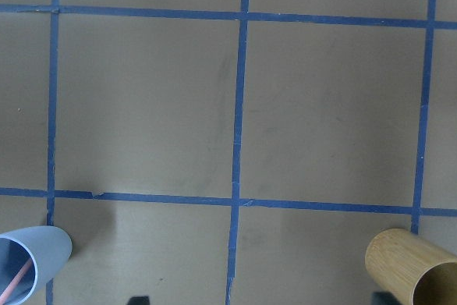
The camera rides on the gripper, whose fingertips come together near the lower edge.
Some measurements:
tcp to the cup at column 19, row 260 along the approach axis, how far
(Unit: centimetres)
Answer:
29.3 cm.
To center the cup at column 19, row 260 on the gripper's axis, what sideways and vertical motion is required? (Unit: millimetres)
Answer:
Left: 284 mm, down: 83 mm.
